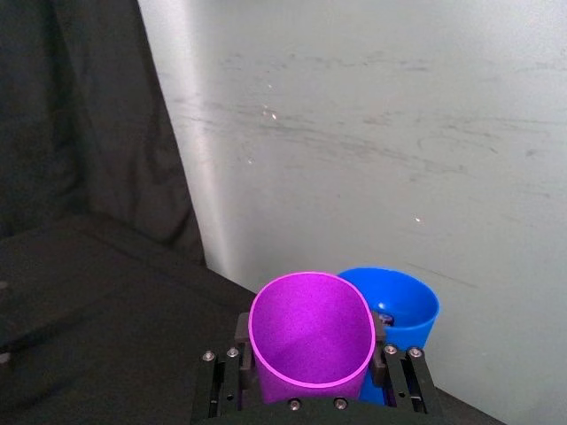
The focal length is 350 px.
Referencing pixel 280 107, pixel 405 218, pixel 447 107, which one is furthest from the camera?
pixel 280 107

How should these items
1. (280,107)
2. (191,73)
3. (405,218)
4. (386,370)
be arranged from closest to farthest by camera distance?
(386,370) < (405,218) < (280,107) < (191,73)

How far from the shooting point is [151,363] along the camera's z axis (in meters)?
0.386

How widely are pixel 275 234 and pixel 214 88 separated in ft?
1.217

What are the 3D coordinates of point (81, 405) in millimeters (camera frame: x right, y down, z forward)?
(-199, 190, 341)

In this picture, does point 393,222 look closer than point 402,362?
No

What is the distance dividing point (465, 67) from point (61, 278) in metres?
0.662

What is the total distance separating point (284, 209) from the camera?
798 mm

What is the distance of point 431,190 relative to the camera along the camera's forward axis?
21.64 inches

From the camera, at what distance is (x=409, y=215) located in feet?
1.940

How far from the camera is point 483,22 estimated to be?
16.88 inches

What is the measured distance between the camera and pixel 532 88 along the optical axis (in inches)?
16.51

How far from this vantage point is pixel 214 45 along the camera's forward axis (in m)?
0.757

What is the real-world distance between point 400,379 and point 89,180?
2.627ft

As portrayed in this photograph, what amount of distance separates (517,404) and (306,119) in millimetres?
620

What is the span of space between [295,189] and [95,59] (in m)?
0.484

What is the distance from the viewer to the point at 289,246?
2.740 ft

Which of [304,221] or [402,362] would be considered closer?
[402,362]

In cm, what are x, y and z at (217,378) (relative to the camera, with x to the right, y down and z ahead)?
(-2.6, 6.5, 13.6)

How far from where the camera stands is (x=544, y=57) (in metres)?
0.402

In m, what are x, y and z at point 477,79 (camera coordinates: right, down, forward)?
(0.255, -0.176, 0.455)

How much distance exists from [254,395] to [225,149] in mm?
642

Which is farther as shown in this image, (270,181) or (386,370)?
(270,181)
